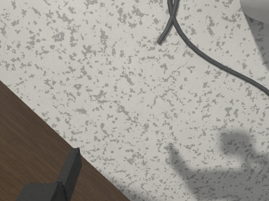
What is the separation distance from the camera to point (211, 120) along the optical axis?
0.925 ft

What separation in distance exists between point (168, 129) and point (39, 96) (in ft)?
0.60

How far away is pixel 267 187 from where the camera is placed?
332mm

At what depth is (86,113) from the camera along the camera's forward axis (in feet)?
0.91

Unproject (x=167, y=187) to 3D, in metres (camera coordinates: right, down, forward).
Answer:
(0.055, 0.144, 0.333)

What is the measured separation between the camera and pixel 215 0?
0.725 ft

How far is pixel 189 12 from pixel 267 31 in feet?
0.31

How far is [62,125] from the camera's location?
0.939ft

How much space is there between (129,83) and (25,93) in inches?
5.43

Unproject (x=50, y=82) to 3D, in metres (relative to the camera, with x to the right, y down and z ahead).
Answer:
(-0.108, -0.023, 0.261)

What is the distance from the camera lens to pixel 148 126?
0.940 ft

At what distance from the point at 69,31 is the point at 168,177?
0.26m

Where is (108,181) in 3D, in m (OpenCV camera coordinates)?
(-0.087, 0.271, 0.667)

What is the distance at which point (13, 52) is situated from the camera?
9.66 inches

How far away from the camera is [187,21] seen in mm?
230

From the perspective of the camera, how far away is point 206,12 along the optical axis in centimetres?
22.6

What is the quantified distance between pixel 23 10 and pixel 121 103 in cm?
15.7

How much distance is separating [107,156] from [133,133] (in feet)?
0.19
